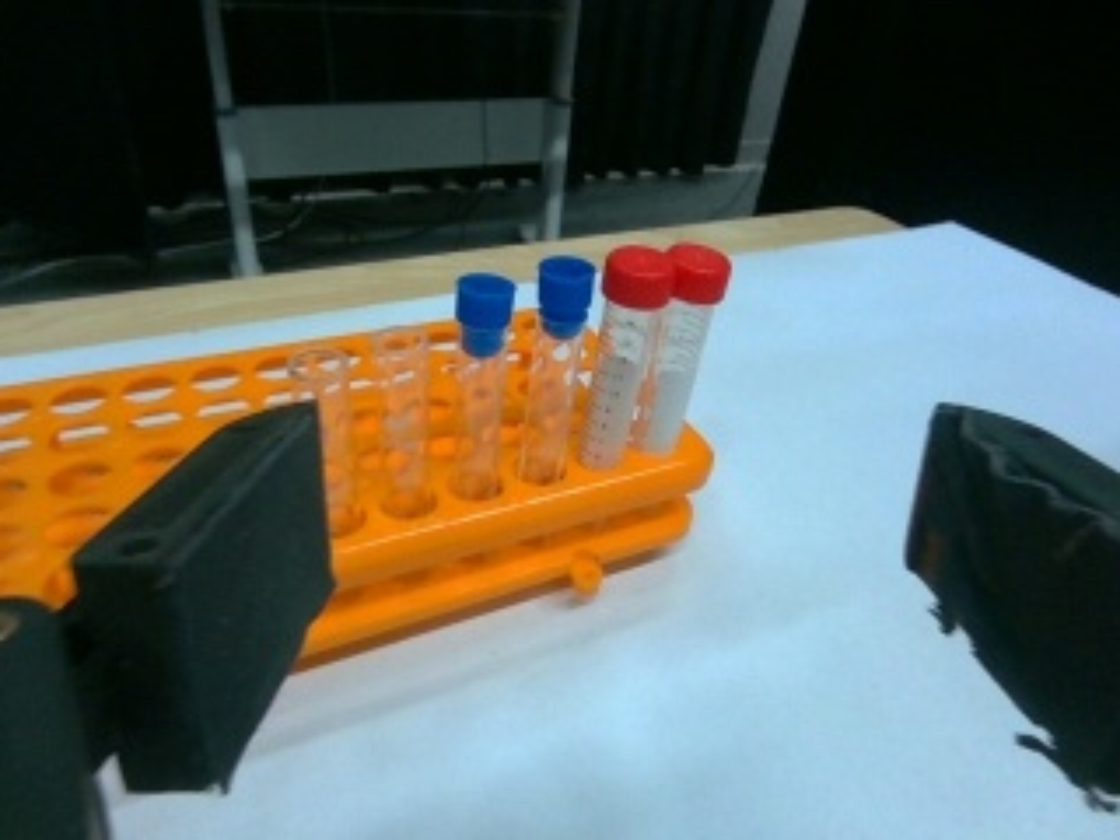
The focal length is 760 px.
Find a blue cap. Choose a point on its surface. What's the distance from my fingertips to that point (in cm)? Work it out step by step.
Where the fingertips would meet: at (614, 471), depth: about 11.4 cm
Blue cap: at (568, 274), depth: about 21.1 cm
Forward = object depth - fingertip depth = 21.1 - 11.4 = 9.7 cm
Right of the fingertips: about -0.4 cm
Down from the fingertips: about -4.8 cm
Straight-line distance = sqrt(forward^2 + right^2 + down^2) = sqrt(9.7^2 + (-0.4)^2 + (-4.8)^2) = 10.8 cm
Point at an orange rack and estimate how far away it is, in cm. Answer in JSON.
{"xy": [47, 449], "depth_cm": 24.1}
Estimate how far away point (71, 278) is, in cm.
169.7
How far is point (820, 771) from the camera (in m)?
0.226
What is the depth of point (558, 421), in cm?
24.2
